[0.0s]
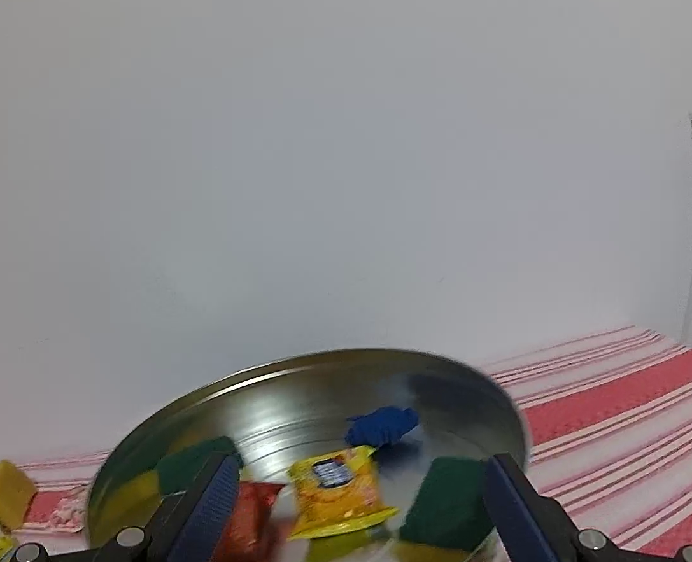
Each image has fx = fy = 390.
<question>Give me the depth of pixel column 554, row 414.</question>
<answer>roughly 29.1 centimetres</answer>
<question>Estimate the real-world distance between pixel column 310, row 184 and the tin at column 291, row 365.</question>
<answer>roughly 16.6 centimetres</answer>
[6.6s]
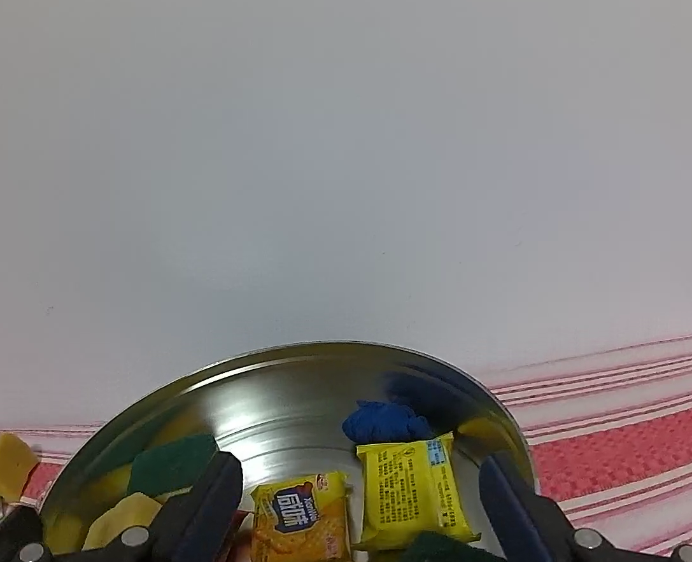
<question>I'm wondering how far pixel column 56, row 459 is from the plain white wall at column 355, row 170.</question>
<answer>roughly 38.8 centimetres</answer>
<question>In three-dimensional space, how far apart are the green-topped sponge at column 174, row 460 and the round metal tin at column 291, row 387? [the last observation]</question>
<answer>roughly 10.0 centimetres</answer>
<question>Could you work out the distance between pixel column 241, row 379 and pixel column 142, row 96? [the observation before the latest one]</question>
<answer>roughly 29.5 centimetres</answer>
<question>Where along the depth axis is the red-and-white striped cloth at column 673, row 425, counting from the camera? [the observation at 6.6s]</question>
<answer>roughly 20.1 centimetres</answer>
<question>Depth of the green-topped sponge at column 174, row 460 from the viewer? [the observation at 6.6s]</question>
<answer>roughly 22.0 centimetres</answer>
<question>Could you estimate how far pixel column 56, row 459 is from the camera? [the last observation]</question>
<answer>roughly 28.5 centimetres</answer>
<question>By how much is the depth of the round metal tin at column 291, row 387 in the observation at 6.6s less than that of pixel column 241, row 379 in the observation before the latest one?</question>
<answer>5.1 centimetres</answer>
